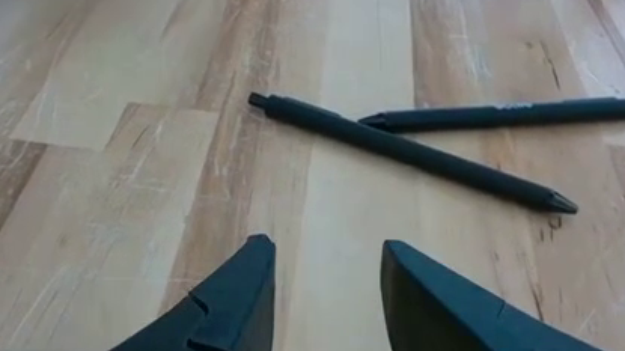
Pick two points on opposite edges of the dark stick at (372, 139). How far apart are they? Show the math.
Actual size ≈ 14.8 cm
Opposite edges: (251, 97), (575, 210)
Size in pixels = sqrt((575 - 251)^2 + (210 - 97)^2) = 343 px
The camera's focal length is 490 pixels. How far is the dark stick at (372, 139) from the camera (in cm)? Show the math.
Distance = focal length * actual size / size in pixels = 490 * 14.8 / 343 = 21.1 cm
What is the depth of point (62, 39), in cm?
25.7
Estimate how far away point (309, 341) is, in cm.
16.3
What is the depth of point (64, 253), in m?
0.180
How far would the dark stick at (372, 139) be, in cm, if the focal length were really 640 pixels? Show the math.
Distance = focal length * actual size / size in pixels = 640 * 14.8 / 343 = 27.6 cm
